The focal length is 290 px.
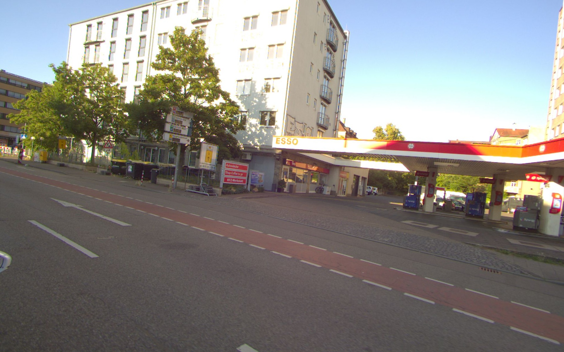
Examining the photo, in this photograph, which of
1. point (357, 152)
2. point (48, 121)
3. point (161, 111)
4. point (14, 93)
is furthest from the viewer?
point (14, 93)

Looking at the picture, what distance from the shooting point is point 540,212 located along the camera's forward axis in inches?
610

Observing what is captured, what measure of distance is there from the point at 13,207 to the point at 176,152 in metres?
17.8

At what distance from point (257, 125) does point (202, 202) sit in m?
12.1

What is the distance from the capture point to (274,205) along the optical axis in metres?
17.1

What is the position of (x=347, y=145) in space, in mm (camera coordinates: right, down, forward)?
(4381, -2499, 19814)

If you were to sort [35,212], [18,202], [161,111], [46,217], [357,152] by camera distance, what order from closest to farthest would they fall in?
[46,217]
[35,212]
[18,202]
[161,111]
[357,152]

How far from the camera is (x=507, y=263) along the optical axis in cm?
850

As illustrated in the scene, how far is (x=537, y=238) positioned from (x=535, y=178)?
3081mm

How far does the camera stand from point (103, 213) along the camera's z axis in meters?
8.17

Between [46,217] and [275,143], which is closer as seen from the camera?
[46,217]

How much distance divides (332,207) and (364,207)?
3.79 m

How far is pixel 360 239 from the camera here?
399 inches

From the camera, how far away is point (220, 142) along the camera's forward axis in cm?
2108

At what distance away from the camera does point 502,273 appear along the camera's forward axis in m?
7.75

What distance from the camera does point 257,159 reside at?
82.5ft

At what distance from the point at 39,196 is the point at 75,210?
113 inches

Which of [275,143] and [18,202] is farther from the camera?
[275,143]

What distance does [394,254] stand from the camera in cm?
815

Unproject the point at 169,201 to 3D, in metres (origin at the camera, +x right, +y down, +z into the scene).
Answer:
(-5.25, 0.80, 13.32)

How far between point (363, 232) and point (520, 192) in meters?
83.8

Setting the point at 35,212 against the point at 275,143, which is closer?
the point at 35,212

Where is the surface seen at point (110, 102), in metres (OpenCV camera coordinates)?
(-15.92, -7.25, 26.73)
